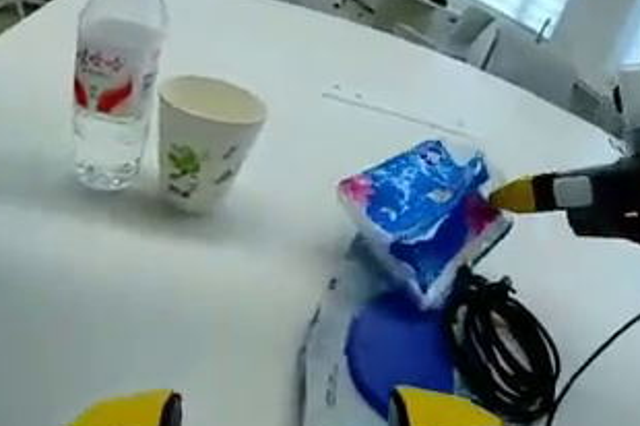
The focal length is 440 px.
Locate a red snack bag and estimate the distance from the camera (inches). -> I can't tell, because I don't see any red snack bag.
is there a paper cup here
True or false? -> True
